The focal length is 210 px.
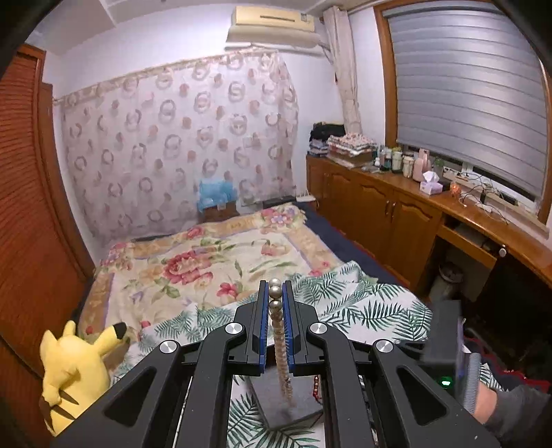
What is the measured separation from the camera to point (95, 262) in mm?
1688

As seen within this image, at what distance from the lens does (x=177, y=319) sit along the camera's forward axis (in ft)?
2.19

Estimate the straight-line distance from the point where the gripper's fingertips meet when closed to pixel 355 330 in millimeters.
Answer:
321

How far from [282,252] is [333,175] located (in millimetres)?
1097

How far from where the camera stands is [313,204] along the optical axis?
2.23 m

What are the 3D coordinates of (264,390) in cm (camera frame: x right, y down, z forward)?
(-1.8, 25.2, 27.4)

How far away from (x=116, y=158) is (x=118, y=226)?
67.1 centimetres

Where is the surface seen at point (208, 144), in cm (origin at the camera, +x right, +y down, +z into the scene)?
(-61.4, -82.2, 175.7)

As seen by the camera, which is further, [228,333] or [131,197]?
[131,197]

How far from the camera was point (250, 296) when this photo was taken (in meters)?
0.83

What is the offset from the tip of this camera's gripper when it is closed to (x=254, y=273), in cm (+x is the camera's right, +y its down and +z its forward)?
(-9.9, 14.7, 83.5)

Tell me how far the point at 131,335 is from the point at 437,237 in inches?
65.16

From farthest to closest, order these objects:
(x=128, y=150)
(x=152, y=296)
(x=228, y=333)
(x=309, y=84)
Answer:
(x=309, y=84)
(x=128, y=150)
(x=152, y=296)
(x=228, y=333)

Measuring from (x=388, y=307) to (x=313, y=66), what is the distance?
2.32m

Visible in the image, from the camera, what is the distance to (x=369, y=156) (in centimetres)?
159.6

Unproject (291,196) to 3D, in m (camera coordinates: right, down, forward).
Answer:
(0.165, -0.397, 2.199)

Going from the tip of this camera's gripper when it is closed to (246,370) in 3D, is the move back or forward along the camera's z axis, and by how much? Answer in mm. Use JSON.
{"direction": "back", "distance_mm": 65}

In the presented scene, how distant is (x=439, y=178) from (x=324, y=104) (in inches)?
57.11

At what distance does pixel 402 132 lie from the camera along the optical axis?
1.46 m

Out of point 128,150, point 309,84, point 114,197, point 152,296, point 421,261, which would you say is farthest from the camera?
point 309,84

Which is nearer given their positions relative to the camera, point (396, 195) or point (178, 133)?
point (396, 195)

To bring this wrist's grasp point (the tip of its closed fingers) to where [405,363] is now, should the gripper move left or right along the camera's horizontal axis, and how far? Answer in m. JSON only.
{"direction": "right", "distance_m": 0.043}

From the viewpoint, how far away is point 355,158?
1.56 m

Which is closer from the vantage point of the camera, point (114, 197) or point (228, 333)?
point (228, 333)

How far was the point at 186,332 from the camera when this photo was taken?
23.36 inches

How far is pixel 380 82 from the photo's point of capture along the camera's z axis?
4.465 feet

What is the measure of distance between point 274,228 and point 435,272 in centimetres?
125.0
